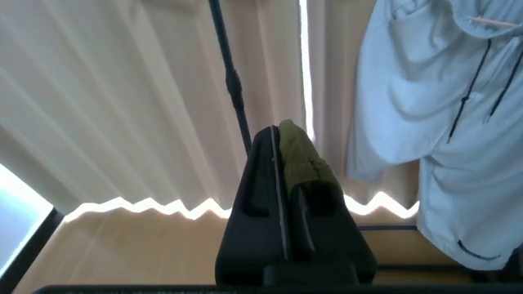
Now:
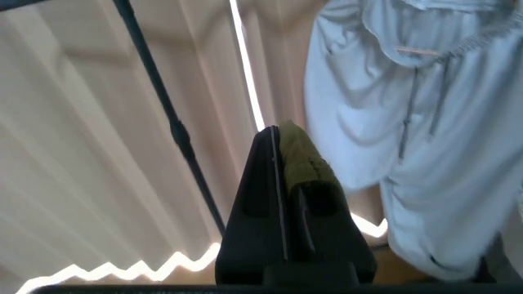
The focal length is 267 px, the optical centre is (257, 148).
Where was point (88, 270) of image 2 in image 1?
[132, 203]
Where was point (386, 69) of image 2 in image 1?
[454, 40]
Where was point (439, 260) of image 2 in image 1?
[467, 247]
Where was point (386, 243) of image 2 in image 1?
[413, 225]
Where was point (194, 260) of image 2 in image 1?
[223, 209]
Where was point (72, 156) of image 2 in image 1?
[133, 96]
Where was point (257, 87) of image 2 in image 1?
[312, 49]
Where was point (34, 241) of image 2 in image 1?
[95, 168]
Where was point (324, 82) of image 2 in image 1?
[382, 49]
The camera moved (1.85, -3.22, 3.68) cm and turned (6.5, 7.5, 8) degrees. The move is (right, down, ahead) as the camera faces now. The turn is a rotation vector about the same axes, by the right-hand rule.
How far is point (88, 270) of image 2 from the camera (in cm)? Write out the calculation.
Same point in image 1: (132, 203)
Lens distortion: small
Corrected for the turn = (132, 203) rotated by (-6.5, -7.5, -8) degrees = (93, 263)
Shift in y = 263 - 270 = -7 px, too small to triangulate
Depth ~ 128.8 cm
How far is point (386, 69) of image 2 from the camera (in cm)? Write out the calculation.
Same point in image 1: (454, 40)
Lens distortion: small
Corrected for the turn = (454, 40) rotated by (-6.5, -7.5, -8) degrees = (386, 60)
Shift in y = 60 - 69 = -9 px, too small to triangulate
Depth ~ 52.0 cm
